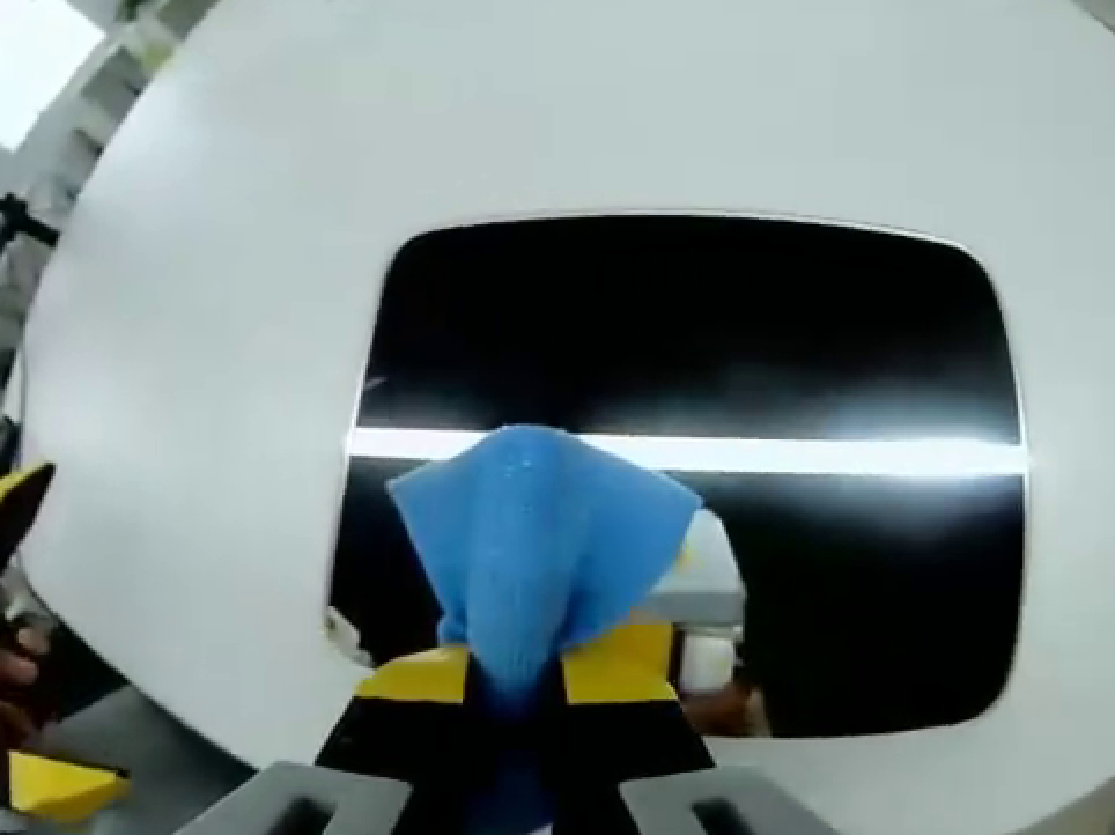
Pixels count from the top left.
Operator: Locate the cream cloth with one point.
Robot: No cream cloth in view.
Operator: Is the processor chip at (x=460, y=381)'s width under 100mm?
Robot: Can't see any processor chip.
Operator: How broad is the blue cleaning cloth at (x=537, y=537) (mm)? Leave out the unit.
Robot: 54
